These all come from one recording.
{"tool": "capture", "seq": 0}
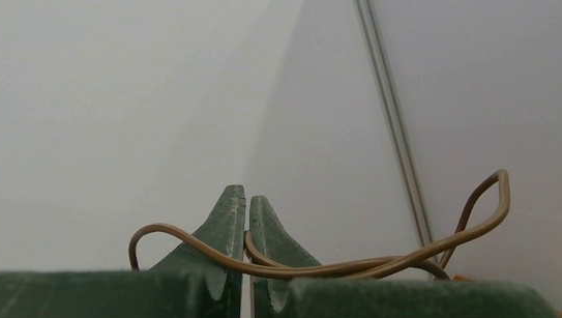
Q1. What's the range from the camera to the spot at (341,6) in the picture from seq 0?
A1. 0.940 metres

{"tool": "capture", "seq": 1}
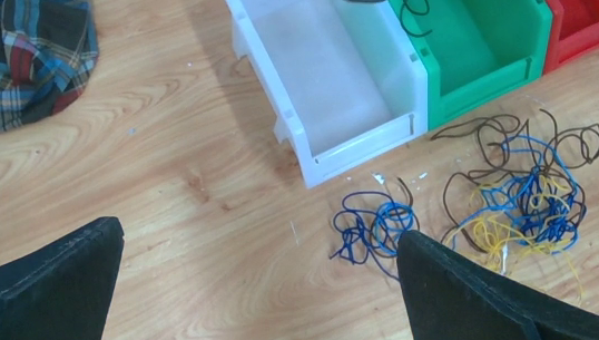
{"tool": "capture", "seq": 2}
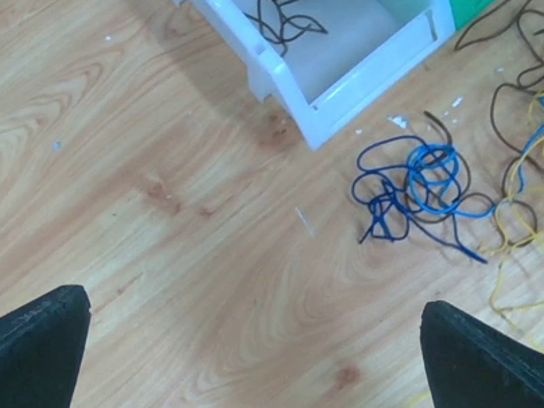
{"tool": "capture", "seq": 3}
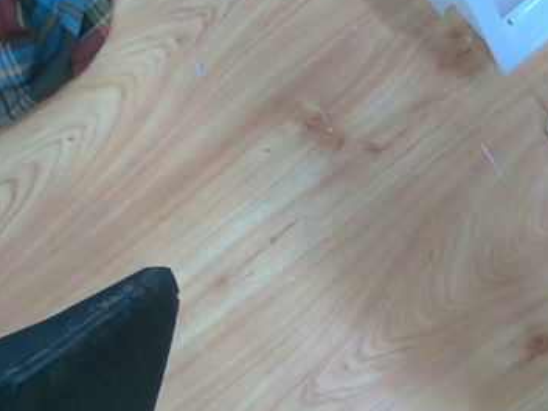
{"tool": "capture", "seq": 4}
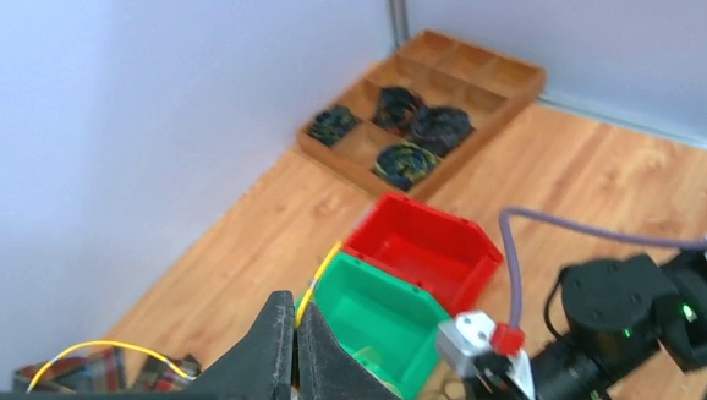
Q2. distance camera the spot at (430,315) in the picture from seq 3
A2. 0.363 metres

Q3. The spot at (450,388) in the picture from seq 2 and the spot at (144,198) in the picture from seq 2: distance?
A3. 0.296 metres

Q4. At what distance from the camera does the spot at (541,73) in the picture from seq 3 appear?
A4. 0.353 metres

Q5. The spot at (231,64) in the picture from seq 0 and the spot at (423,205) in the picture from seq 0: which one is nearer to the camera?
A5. the spot at (231,64) in the picture from seq 0

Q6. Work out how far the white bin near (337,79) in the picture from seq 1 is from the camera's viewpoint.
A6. 0.464 metres

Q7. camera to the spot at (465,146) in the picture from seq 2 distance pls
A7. 0.397 metres

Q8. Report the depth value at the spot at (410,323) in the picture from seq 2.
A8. 0.380 metres

